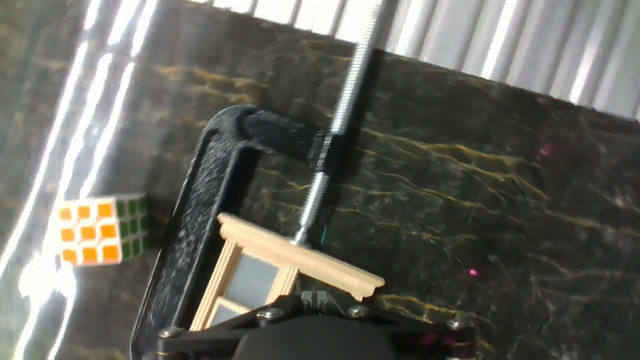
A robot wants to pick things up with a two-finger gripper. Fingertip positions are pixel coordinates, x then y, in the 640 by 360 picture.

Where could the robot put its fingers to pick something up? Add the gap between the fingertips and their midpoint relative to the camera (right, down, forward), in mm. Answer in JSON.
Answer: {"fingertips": [[108, 182], [119, 271]], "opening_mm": 79, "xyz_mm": [-186, 46, 403]}

